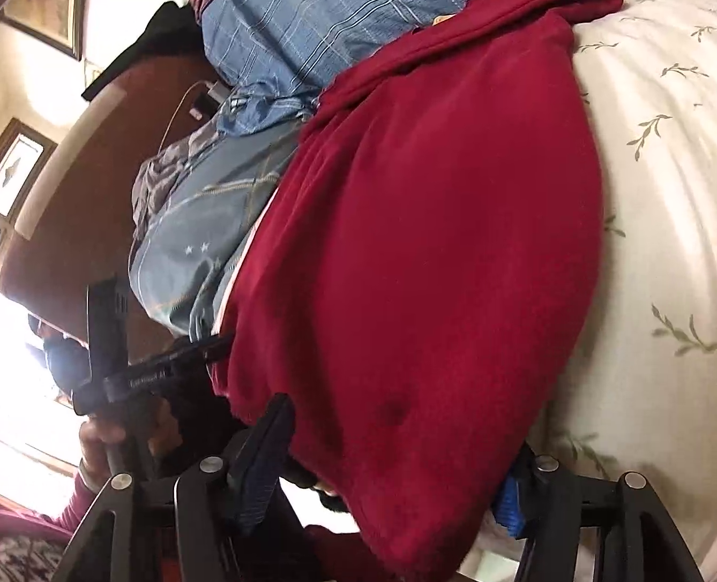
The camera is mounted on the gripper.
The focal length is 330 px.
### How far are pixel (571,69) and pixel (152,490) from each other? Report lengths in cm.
23 cm

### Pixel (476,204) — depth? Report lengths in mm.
121 mm

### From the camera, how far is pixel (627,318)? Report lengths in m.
0.08 m

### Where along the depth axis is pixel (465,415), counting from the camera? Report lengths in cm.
9 cm

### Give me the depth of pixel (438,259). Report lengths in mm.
127 mm

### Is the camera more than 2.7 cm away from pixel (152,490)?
yes

